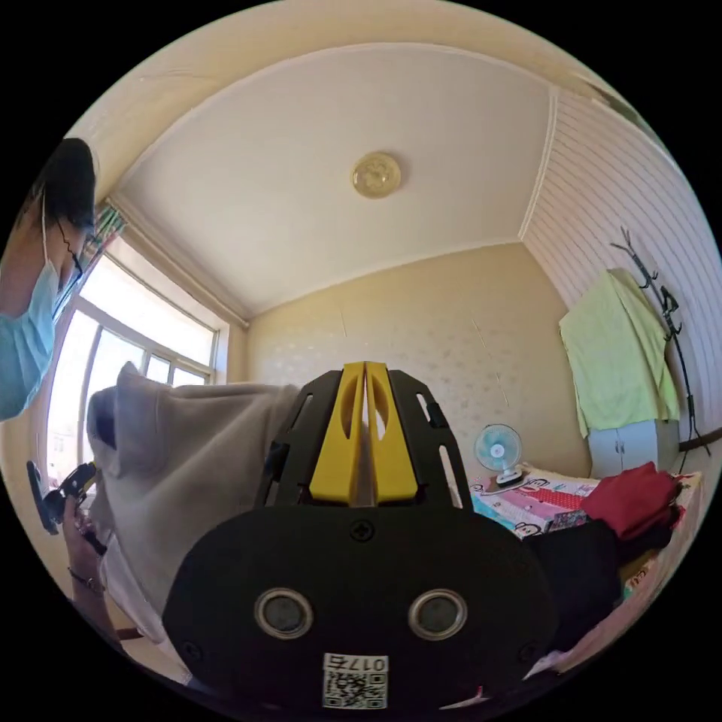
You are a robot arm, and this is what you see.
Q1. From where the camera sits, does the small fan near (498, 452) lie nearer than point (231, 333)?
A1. Yep.

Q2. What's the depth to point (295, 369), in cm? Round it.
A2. Looks like 232 centimetres.

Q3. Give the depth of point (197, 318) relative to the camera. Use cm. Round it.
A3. Close to 225 centimetres.

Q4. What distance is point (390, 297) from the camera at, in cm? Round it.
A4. About 223 centimetres from the camera.

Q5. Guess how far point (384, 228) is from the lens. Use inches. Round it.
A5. Roughly 73 inches from the viewpoint.

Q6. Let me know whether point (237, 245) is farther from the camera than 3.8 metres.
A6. Nope.

